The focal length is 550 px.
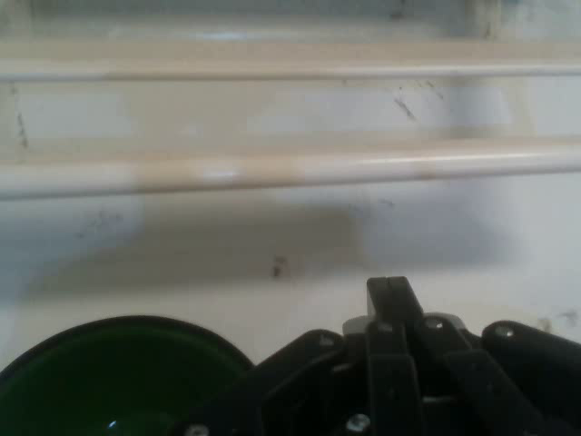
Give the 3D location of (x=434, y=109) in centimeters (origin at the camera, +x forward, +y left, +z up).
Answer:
(41.5, -10.8, 8.1)

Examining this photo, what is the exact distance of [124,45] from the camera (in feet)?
1.318

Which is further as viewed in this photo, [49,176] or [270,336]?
[270,336]

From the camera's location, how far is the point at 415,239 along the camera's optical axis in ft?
1.212

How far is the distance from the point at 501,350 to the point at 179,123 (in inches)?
11.69

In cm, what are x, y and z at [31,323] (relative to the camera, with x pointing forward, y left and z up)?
(31.4, 14.7, -6.0)

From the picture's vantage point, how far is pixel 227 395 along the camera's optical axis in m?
0.112

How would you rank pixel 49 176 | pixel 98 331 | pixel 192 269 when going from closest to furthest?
pixel 49 176 → pixel 98 331 → pixel 192 269

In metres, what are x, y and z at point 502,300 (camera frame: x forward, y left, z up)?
(0.359, -0.137, -0.054)

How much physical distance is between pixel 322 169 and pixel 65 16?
27.7 centimetres

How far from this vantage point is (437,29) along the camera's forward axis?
45.2 cm

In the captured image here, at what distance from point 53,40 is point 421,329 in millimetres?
364

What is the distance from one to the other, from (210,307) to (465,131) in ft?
0.748

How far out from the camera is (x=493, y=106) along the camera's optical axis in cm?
42.3

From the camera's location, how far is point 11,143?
0.359 meters

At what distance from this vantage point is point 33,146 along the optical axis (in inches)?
14.21

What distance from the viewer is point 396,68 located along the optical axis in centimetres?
23.0

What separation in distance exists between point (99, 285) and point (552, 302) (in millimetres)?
287

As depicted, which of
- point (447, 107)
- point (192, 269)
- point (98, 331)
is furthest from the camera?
point (447, 107)

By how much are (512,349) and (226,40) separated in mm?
347

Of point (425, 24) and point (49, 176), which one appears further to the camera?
point (425, 24)

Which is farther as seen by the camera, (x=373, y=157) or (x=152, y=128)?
(x=152, y=128)

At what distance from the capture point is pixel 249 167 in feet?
0.762
